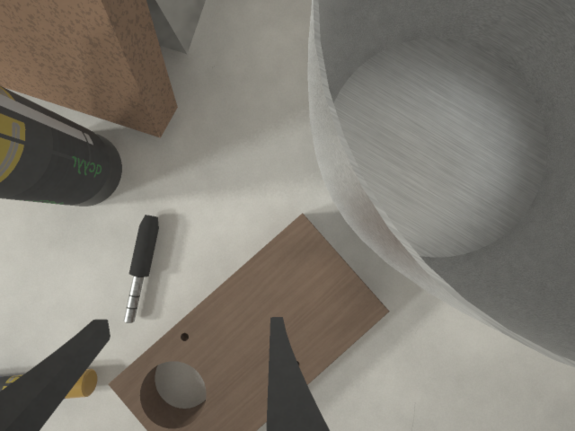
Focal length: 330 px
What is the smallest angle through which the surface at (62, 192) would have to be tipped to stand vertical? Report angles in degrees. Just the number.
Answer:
0
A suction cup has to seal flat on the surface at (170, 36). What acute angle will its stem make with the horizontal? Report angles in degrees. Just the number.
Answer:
0
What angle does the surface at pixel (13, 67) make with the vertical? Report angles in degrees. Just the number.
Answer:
21
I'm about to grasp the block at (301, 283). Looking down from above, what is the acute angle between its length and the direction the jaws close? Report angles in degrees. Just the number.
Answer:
41
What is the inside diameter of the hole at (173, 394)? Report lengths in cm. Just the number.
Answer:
3.8
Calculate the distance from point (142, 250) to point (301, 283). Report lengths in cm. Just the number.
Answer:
9.9
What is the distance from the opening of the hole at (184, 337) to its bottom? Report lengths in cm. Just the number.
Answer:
0.6
